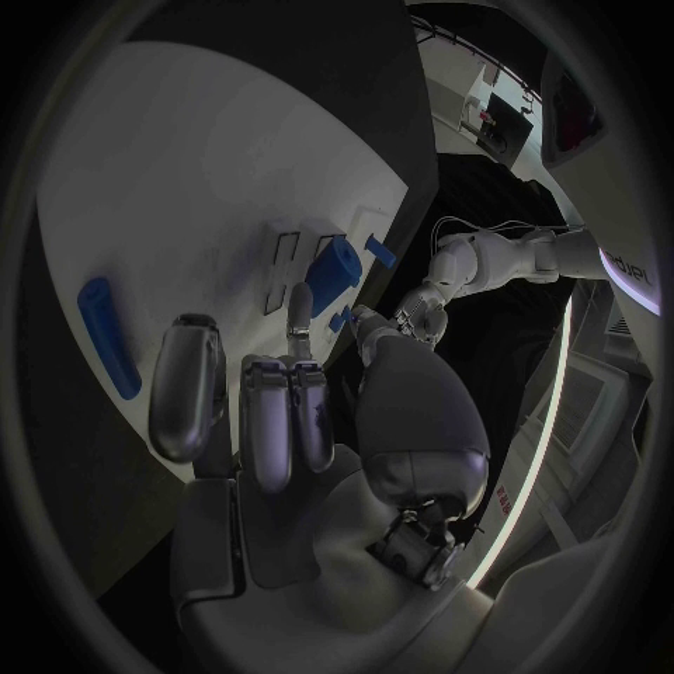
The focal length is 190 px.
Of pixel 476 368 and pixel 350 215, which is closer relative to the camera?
pixel 350 215

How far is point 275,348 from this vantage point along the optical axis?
21.0 centimetres

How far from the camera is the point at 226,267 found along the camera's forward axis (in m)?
0.099

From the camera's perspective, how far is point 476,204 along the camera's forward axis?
0.897 metres

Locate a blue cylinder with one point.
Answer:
(111,339)

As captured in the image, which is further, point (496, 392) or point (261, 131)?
point (496, 392)

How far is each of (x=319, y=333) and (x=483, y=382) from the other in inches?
39.03

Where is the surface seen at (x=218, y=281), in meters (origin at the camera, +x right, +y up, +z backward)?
(-0.068, 0.026, -0.100)

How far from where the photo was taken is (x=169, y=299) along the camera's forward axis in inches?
2.99

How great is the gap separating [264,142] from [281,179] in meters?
0.023

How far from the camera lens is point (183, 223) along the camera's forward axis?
0.064 metres

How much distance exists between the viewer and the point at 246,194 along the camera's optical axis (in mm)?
83

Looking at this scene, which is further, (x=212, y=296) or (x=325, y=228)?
(x=325, y=228)

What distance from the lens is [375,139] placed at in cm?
13.8

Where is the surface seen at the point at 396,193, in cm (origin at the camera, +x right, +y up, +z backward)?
(9.9, 17.6, -24.9)

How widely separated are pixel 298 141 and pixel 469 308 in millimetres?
1036

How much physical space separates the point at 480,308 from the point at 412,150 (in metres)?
0.913

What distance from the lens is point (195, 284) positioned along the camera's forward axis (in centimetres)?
8.7
